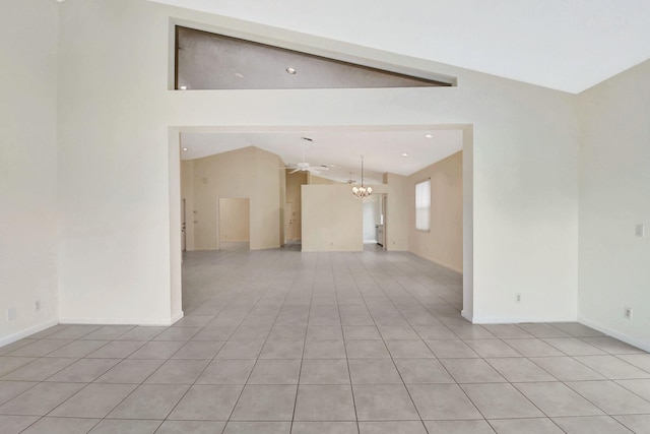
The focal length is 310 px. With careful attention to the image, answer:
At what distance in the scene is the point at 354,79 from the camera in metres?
3.74

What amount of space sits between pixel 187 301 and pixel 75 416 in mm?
2737

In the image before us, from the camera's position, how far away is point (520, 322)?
3627mm

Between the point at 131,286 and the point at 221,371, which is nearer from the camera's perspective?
the point at 221,371

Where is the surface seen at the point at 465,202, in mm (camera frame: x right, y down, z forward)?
(1724, -174, 3824)

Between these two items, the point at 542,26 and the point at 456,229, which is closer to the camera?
the point at 542,26

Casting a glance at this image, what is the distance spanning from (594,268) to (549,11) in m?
2.62

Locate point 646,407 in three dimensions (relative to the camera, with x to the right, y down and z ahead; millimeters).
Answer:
(2109, 1246, 2047)

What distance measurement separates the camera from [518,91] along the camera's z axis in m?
3.58

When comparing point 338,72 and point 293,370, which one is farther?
point 338,72

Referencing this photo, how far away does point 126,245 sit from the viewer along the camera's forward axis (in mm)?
3615

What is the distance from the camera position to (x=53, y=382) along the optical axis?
2.39 m

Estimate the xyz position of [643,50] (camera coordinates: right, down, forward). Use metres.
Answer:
(2.72, -1.42, 2.67)

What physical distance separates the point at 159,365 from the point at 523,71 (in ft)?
15.1

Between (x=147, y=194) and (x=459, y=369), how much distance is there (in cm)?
365

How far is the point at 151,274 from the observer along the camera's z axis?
3.62m

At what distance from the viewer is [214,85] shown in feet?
12.4

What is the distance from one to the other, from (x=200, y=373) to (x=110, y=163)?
2.64m

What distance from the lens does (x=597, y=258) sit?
131 inches

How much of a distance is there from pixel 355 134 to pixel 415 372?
513 cm

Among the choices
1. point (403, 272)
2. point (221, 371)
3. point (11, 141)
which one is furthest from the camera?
point (403, 272)

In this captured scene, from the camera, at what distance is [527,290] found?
363 centimetres

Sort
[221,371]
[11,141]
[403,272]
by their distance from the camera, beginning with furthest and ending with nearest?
[403,272] → [11,141] → [221,371]
